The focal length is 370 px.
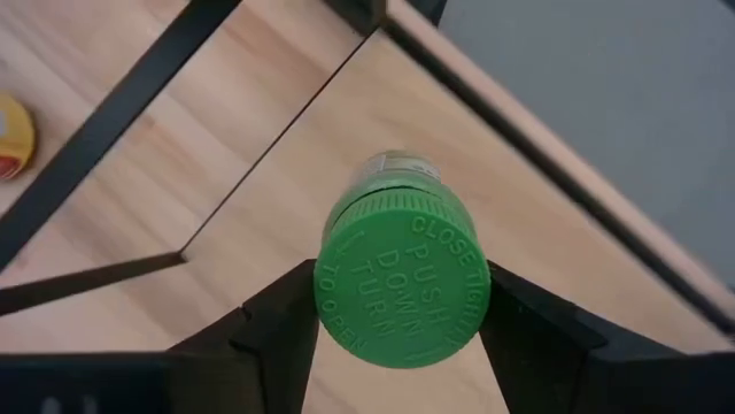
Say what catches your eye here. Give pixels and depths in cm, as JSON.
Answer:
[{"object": "green-capped bottle", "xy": [401, 273], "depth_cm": 9.1}]

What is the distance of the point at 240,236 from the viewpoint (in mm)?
249

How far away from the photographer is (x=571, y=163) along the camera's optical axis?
272 mm

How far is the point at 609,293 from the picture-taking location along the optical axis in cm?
24.1

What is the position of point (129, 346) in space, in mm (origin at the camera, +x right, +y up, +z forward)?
(-190, -110, 297)

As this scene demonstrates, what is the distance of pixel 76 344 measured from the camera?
0.980ft

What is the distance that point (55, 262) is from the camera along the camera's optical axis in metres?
0.298

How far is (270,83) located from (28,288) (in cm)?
20.8

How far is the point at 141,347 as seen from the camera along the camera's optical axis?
0.297 m

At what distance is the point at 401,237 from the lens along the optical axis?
3.50 inches

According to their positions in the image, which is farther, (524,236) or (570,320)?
(524,236)

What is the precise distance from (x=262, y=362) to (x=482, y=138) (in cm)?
21.6

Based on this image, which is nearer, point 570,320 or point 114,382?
point 114,382

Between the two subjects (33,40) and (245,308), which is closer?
(245,308)

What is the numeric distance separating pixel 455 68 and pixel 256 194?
0.551 feet

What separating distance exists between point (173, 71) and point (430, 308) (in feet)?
0.334

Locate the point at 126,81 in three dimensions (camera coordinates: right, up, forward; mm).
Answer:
(-73, 39, 113)

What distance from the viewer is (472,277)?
91 millimetres
